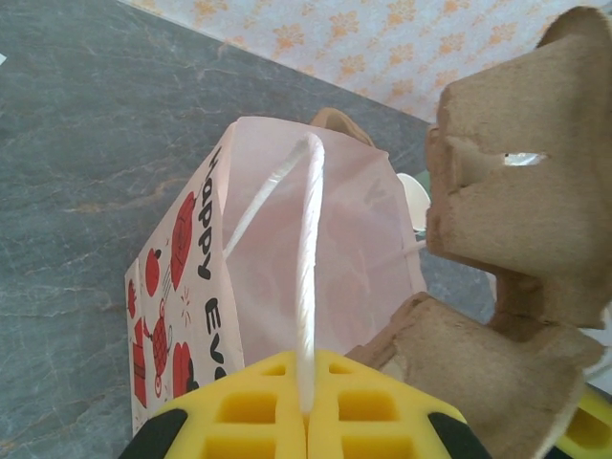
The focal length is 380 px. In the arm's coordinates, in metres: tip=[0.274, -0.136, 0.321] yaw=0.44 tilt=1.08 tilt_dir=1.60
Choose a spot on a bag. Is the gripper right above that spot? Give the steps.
Bag: at (208, 315)
Spot straight below the gripper: (92, 410)
Offset right in the image ≈ -0.006 m (measured in the arm's xy plane; from this camera angle, the point appears right of the landing spot)
Offset up in the image ≈ 0.024 m
Image right, in the arm's axes = (cos(yaw), sin(yaw)) = (cos(0.44), sin(0.44)) = (0.905, 0.426)
Image up, in the arm's axes = (-sin(yaw), cos(yaw)) = (-0.426, 0.905)
Move = offset right × image right + offset up × image up = -0.006 × (0.905, 0.426) + 0.024 × (-0.426, 0.905) = (-0.016, 0.019) m
Target = tip + move = (0.274, -0.136) + (-0.016, 0.019) = (0.258, -0.117) m
Length of the move = √((-0.016)² + 0.019²) = 0.025 m
Lined up (within 0.02 m)? 0.025 ≥ 0.02, so no
